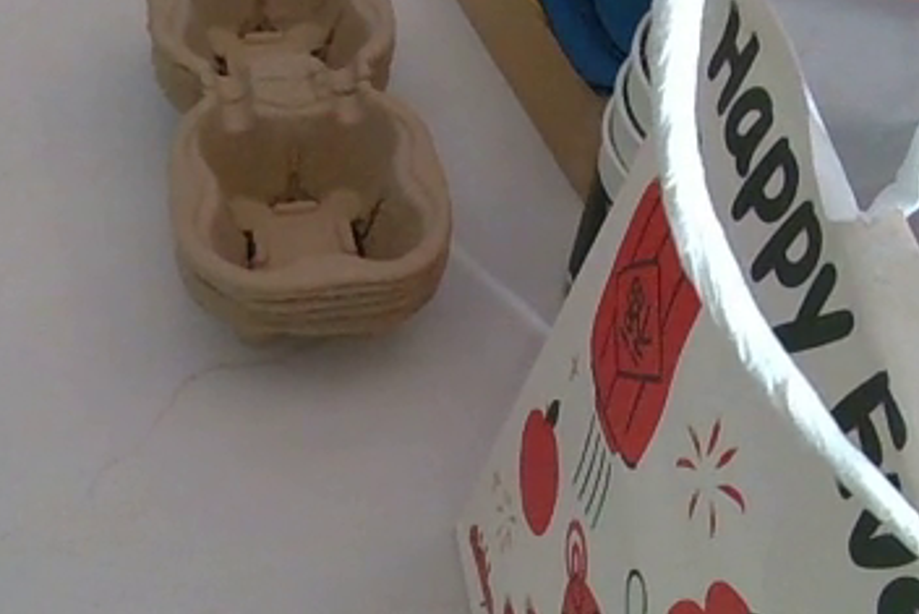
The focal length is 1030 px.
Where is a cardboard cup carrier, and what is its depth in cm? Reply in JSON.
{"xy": [285, 134], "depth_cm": 42.0}
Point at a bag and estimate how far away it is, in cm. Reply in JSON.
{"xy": [742, 607], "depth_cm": 17.3}
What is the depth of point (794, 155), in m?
0.160
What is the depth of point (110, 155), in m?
0.486
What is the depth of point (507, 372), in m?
0.437
